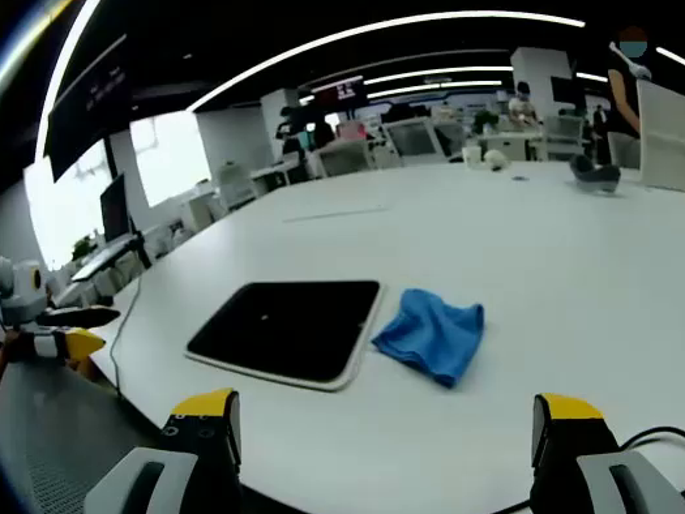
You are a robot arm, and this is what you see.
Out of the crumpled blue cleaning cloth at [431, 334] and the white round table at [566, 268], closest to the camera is the crumpled blue cleaning cloth.
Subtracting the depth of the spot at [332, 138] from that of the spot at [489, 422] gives -206.5 cm.
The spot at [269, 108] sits 595.9 cm from the camera.
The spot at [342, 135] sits 274.6 cm from the camera.
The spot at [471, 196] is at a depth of 58.1 cm.
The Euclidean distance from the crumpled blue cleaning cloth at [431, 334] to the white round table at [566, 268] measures 21.5 cm.
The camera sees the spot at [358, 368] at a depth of 22.1 cm.
